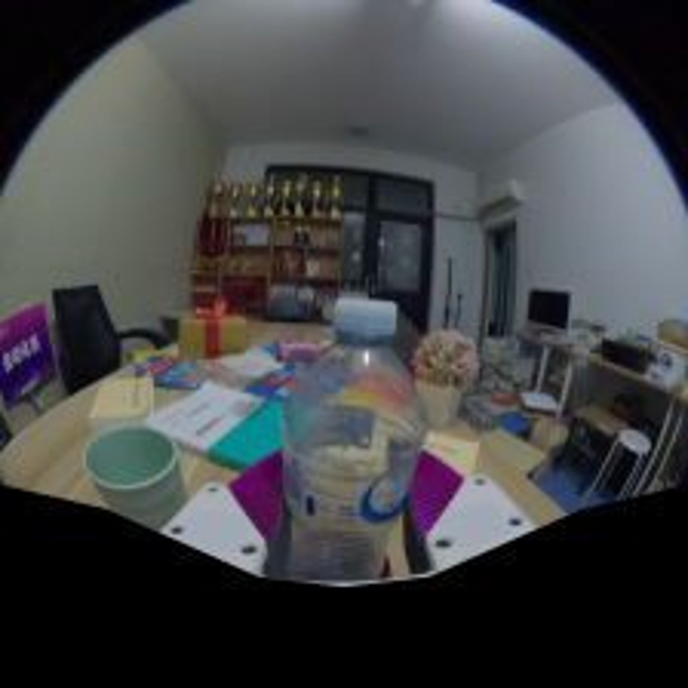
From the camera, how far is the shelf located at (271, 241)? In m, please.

2.96 m

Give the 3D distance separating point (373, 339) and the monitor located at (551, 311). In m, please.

2.82 m

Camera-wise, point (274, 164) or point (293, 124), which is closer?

point (293, 124)

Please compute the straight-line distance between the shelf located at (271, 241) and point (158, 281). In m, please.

1.41 m

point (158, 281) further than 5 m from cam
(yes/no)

no

